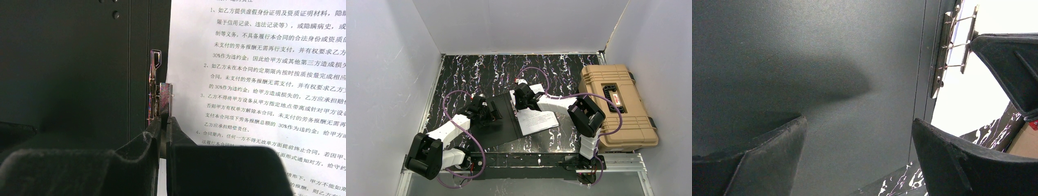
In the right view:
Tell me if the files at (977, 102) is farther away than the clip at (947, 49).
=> yep
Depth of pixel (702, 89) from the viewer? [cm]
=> 11.1cm
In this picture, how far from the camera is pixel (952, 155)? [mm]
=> 85mm
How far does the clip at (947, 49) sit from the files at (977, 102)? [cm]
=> 14.6cm
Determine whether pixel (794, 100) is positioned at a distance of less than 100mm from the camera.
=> nope
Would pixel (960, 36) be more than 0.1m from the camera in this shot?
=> yep
